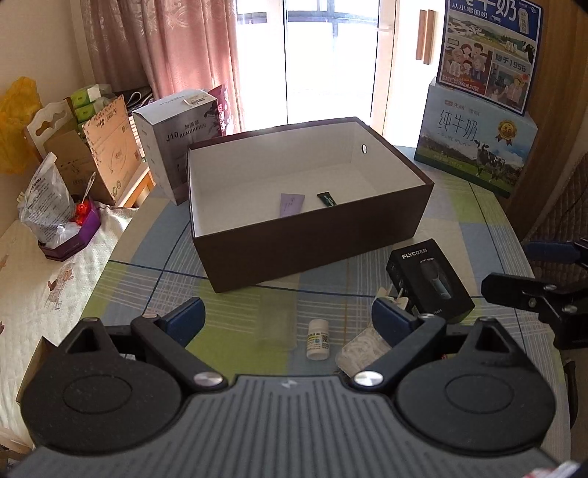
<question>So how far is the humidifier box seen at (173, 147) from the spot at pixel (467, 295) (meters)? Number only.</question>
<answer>0.528</answer>
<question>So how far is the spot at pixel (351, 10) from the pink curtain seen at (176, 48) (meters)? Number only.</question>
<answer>1.023</answer>
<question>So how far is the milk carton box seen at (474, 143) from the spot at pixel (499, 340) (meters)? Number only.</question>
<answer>0.605</answer>
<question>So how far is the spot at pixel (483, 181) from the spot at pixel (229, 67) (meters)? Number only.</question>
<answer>1.339</answer>
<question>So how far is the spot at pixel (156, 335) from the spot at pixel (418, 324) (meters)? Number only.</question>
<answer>0.096</answer>
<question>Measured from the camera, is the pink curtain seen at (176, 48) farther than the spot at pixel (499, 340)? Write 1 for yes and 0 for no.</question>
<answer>1</answer>
